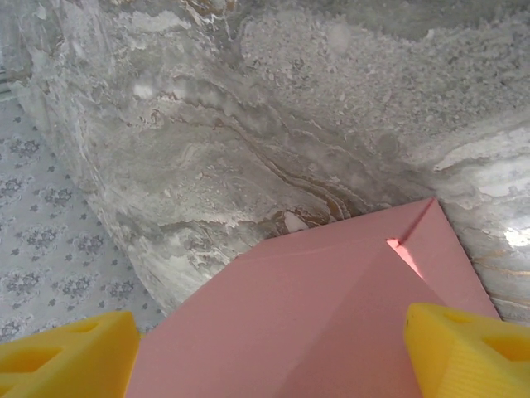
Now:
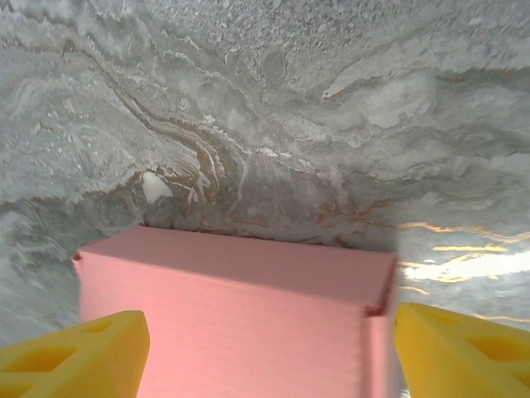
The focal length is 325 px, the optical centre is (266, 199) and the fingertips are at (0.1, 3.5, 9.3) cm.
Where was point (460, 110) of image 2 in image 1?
out of view
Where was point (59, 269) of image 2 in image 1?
[223, 268]
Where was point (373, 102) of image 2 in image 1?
[483, 176]
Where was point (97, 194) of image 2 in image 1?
[249, 223]
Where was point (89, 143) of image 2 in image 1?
[239, 188]
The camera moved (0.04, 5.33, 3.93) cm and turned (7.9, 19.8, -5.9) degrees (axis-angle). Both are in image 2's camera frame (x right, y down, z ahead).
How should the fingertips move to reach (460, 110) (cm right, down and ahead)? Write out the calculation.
Same point in image 1: out of view, so can't triangulate
Depth by eye ≈ 10.7 cm
Right of the camera = (x − centre x) × depth / focal length = (460 − 266) × 10.7 / 325 = 6.4 cm
Down from the camera = (y − centre y) × depth / focal length = (110 − 199) × 10.7 / 325 = -2.9 cm
Offset = (right, down, depth) − fingertips = (6.4, -2.9, 10.7) − (0.1, 3.5, 9.3) = (6.3, -6.4, 1.4) cm
Would closing now pinch that exact spot? no
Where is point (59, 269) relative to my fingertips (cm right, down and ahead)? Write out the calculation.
Same point in image 1: (223, 268)
Lens distortion: small
Corrected for the turn = (223, 268) rotated by (-7.9, -19.8, 5.9) degrees = (82, 317)
Shift in y = 317 − 269 = 48 px
Pixels from centre = 317 − 199 = 118 px
Depth = (focal length × move down − pixels from centre × move ahead) / shift = (325 × 5.33 − 118 × 3.93) / 48 = (1732.25 − 463.74) / 48 = 1268.51 / 48 = 26.4 cm
Right of the camera ≈ -17.0 cm
Down from the camera ≈ 5.8 cm
Offset = (right, down, depth) − fingertips = (-17.0, 5.8, 26.4) − (0.1, 3.5, 9.3) = (-17.1, 2.3, 17.1) cm
Would closing now pinch that exact spot? no
